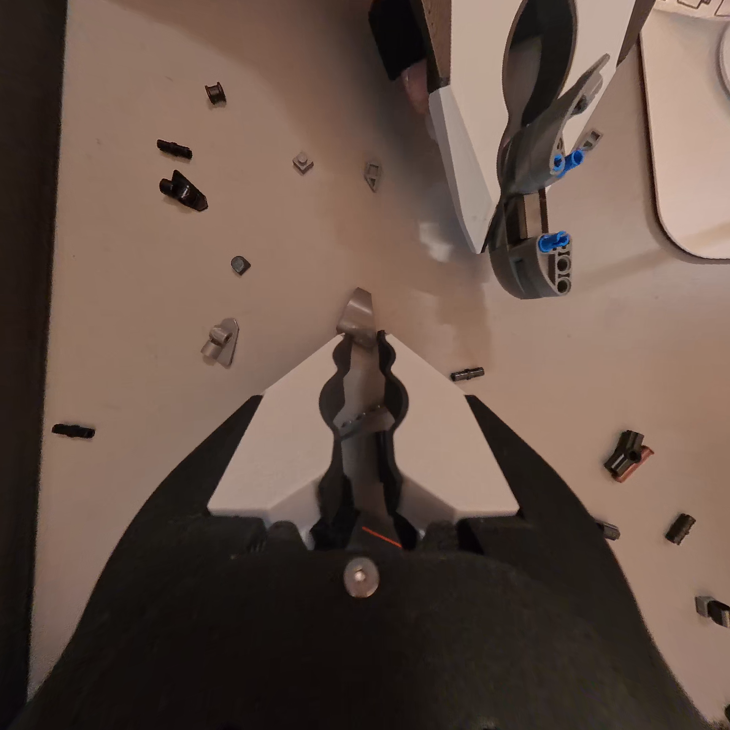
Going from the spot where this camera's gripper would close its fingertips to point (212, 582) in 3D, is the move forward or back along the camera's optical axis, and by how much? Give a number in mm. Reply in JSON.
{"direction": "back", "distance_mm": 104}

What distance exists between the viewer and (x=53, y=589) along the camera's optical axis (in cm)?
14.2

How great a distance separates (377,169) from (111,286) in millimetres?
152

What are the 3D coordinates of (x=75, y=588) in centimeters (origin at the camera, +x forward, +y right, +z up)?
(14.3, -13.5, -10.4)

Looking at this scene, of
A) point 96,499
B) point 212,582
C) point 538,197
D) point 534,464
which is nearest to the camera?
point 212,582

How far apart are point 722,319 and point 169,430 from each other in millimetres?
303

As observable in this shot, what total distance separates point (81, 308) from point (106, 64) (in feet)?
0.441

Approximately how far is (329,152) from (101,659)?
0.666ft

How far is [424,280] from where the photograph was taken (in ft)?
0.543

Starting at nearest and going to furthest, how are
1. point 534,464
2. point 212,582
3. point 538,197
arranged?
point 212,582 → point 534,464 → point 538,197

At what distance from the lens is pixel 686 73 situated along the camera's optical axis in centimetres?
17.9

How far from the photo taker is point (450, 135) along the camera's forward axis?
113mm

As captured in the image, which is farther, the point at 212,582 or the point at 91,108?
the point at 91,108

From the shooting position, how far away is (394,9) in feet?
0.358

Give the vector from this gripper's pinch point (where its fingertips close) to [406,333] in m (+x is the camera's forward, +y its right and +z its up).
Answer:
(0.010, 0.022, 0.002)

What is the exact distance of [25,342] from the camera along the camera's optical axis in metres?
0.144

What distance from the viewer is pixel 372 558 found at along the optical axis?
0.171 ft

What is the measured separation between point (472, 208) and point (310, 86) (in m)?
0.124

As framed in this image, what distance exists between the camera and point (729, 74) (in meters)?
0.174

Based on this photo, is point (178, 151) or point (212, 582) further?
point (178, 151)

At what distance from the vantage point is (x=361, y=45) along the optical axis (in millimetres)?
174

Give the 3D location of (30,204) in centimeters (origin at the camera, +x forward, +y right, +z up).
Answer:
(14.9, -16.2, 7.8)

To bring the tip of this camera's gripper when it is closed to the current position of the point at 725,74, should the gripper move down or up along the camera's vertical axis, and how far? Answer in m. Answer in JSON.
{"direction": "up", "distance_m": 0.151}

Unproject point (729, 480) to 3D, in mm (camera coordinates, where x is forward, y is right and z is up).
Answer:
(163, 194, -61)

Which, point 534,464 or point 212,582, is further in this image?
point 534,464

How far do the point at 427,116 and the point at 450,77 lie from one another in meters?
0.056

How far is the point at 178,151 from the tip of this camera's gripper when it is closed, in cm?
13.8
